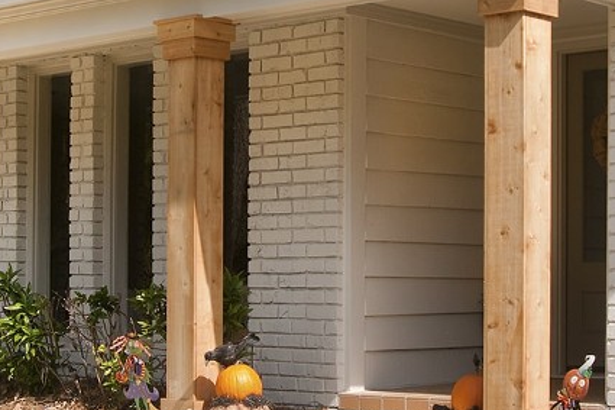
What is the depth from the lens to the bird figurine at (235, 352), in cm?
935.9
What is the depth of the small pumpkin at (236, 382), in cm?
921.9
